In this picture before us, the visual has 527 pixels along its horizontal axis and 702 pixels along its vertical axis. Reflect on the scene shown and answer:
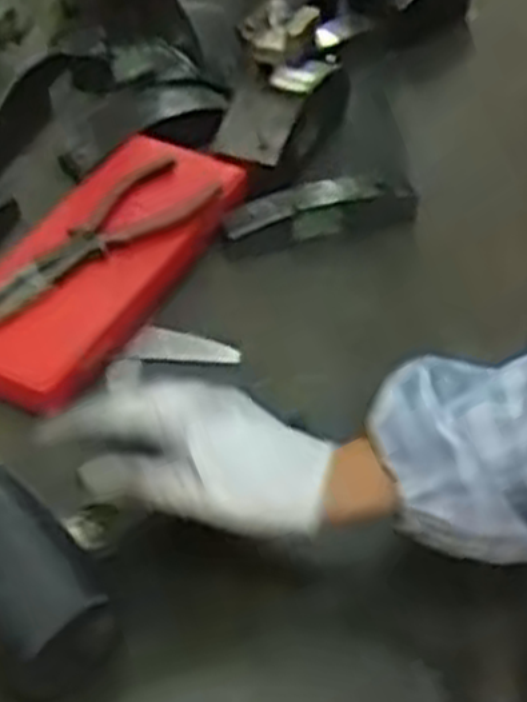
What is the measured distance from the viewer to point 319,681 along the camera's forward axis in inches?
20.59

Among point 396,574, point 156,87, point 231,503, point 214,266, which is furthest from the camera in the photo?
point 156,87

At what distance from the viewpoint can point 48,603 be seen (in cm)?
47.2

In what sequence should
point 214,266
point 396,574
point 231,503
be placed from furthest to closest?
point 214,266 > point 396,574 > point 231,503

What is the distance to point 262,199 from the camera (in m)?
0.763

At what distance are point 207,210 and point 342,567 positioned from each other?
29.1cm

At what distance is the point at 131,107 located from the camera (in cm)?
84.8

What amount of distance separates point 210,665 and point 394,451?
14.5cm

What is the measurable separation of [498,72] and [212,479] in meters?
0.635

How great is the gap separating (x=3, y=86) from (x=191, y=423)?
17.58 inches

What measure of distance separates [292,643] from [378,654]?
0.045 m

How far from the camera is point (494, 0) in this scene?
1.028 meters

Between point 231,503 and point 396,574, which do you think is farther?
point 396,574

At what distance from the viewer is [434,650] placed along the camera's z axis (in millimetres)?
541

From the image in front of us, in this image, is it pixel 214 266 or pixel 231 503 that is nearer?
pixel 231 503

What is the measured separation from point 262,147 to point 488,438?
36.5cm

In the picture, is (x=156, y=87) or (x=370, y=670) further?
(x=156, y=87)

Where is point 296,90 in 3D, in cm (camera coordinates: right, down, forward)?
(2.3, -19.0, 82.5)

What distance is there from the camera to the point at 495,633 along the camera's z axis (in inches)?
21.61

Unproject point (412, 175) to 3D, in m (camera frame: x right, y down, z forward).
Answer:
(0.126, -0.145, 0.943)

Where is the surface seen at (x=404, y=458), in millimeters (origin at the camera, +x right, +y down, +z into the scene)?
(65, 51, 492)

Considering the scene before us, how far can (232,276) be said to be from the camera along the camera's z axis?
76.0 cm

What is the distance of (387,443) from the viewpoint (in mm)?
501
